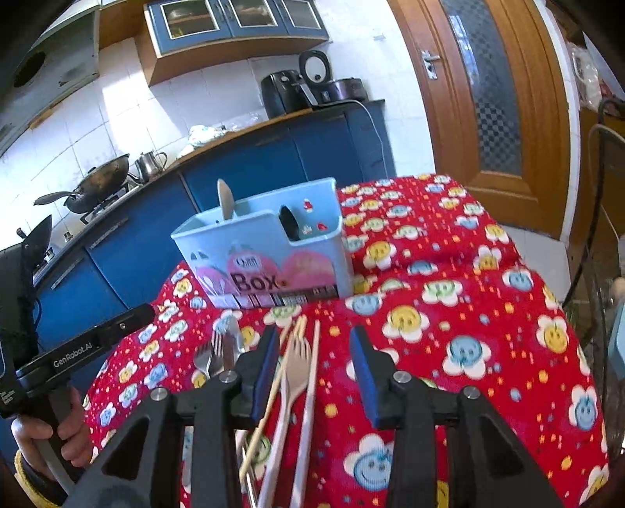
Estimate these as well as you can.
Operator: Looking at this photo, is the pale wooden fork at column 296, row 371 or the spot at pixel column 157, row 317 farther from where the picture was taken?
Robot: the spot at pixel column 157, row 317
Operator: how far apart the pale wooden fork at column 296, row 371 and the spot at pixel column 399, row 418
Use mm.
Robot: around 125 millimeters
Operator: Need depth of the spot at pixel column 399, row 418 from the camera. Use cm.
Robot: around 6.2 centimeters
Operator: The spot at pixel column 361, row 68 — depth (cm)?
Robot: around 107.8 centimeters
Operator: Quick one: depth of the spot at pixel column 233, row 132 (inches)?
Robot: around 26.5 inches
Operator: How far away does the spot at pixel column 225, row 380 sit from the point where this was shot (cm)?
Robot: around 7.3 centimeters
